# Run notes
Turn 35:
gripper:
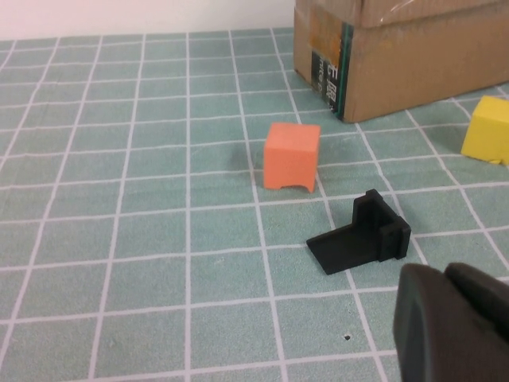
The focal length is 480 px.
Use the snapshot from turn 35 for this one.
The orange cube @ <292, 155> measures 3.6cm across.
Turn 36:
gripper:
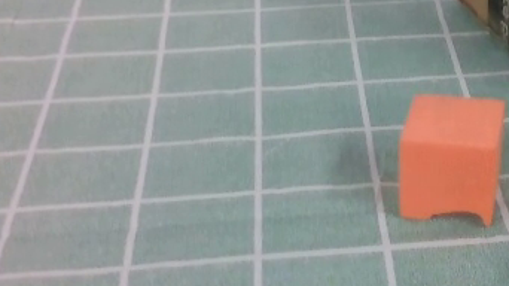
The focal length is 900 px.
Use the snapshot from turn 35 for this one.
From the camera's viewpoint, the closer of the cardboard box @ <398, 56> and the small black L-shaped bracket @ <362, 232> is the small black L-shaped bracket.
